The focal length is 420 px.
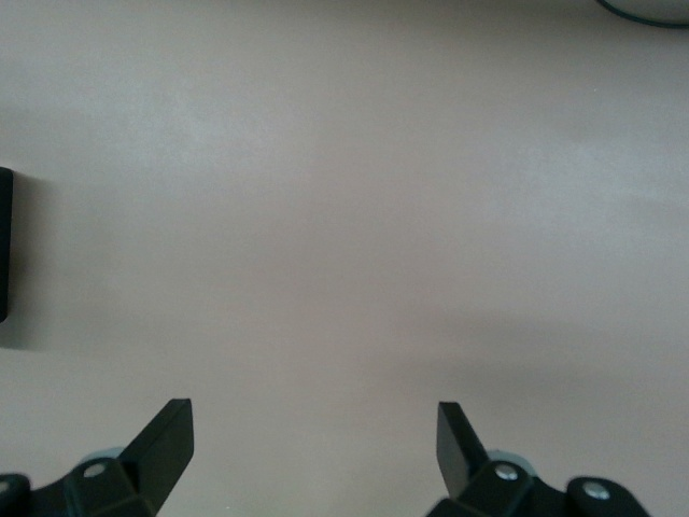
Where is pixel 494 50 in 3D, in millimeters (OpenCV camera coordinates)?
(196, -279, 550)

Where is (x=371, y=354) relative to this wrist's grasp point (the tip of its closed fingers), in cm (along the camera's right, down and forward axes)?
(4.6, 7.7, 43.7)

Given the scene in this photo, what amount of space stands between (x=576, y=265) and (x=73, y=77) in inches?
29.12

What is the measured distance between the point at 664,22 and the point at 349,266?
1.702 ft

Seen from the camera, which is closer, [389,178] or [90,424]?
[389,178]

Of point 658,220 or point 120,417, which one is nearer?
point 658,220

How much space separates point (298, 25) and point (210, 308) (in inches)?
15.96

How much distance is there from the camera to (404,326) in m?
0.596

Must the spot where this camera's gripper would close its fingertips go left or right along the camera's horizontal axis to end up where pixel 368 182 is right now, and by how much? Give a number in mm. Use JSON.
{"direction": "right", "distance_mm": 40}

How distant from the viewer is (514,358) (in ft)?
1.968

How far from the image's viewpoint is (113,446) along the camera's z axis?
0.622 metres

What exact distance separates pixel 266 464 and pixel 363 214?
40.0 centimetres

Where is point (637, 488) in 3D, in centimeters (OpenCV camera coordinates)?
(43.6, 34.2, 62.0)

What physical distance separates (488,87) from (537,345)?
366 mm

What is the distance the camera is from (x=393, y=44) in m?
0.550

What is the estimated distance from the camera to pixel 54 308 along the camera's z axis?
597mm

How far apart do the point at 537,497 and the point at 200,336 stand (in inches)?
22.19

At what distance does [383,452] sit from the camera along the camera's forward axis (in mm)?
619

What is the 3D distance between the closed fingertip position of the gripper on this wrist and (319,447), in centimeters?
50.6

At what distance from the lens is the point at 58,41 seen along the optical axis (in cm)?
55.4

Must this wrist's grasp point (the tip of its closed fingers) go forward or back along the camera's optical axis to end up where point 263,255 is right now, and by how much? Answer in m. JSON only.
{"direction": "forward", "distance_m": 0.422}

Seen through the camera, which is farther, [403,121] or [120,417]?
[120,417]

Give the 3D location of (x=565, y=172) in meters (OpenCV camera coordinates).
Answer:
(0.300, -0.120, 0.568)

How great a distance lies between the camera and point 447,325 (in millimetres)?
595

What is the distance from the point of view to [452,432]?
132 millimetres
